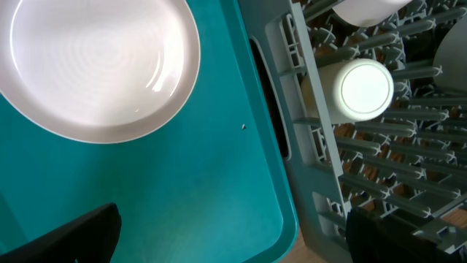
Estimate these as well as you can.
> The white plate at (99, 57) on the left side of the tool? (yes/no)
yes
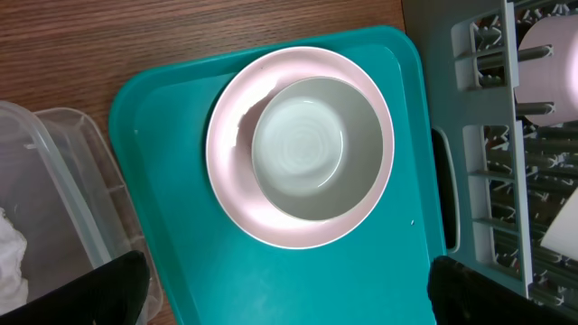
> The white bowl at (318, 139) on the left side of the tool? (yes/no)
no
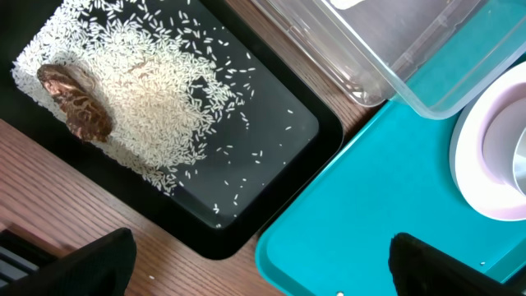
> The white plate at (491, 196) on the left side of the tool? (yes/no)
no
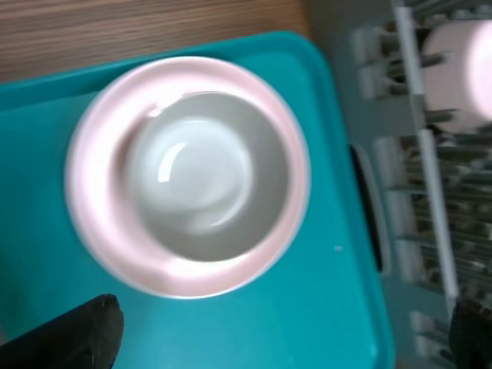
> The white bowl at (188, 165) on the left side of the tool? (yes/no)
yes
